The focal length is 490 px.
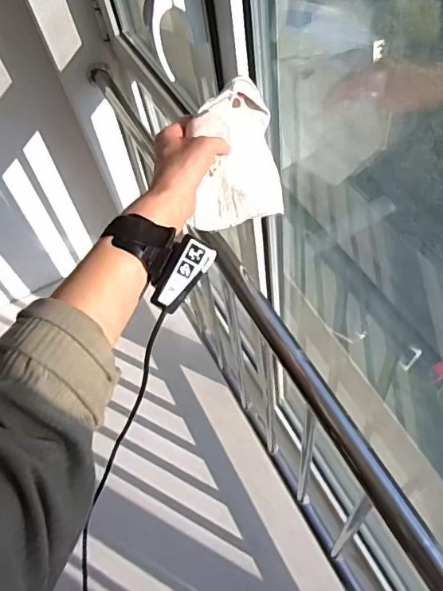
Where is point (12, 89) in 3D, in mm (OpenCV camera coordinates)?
(-533, -531, 1211)

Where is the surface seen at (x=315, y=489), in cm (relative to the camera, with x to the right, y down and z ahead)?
(23.9, 46.1, 131.1)

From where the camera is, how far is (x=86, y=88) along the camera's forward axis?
3.674ft

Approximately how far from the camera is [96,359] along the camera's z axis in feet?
1.305

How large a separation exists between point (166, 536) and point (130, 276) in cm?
109.0

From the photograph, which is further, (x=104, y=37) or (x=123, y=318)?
(x=104, y=37)

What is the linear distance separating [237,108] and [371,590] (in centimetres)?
111.2

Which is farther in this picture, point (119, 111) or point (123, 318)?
point (119, 111)

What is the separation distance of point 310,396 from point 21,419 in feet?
1.345

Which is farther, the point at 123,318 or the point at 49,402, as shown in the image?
the point at 123,318

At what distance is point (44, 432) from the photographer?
0.373m

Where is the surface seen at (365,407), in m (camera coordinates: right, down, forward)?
(0.431, 0.315, 1.504)

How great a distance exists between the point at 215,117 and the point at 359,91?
18.1 cm

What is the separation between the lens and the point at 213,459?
148.3 cm

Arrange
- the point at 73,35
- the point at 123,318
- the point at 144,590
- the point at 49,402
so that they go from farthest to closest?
the point at 144,590 → the point at 73,35 → the point at 123,318 → the point at 49,402

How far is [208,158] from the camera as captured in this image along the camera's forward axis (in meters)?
0.474

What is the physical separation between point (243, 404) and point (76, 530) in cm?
101.8

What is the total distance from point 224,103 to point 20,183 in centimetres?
112.1

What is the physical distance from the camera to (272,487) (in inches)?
53.36

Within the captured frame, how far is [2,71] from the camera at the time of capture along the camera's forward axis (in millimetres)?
1165

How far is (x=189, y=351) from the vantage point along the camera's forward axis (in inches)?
62.33

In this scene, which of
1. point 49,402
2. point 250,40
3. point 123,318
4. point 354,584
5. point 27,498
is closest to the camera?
point 27,498

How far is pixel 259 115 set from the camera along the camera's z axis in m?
0.521
